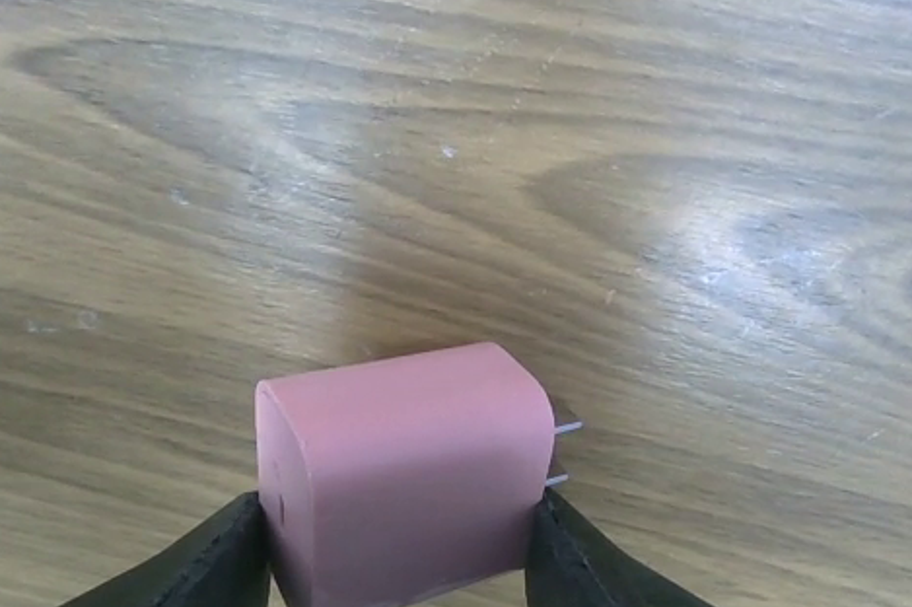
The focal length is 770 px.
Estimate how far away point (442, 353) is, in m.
0.14
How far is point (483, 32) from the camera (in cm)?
12.0
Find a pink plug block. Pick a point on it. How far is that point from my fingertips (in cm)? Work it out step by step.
Where the fingertips would meet: pixel (398, 508), depth ~ 14.9 cm
Pink plug block: pixel (403, 465), depth ~ 11.9 cm
Ahead = object depth - fingertip depth = 11.9 - 14.9 = -3.0 cm
Right of the fingertips ~ 0.2 cm
Down from the fingertips ~ -1.0 cm
Total distance = sqrt(ahead**2 + right**2 + down**2) = sqrt((-3.0)**2 + 0.2**2 + (-1.0)**2) = 3.2 cm
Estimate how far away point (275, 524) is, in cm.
13.3
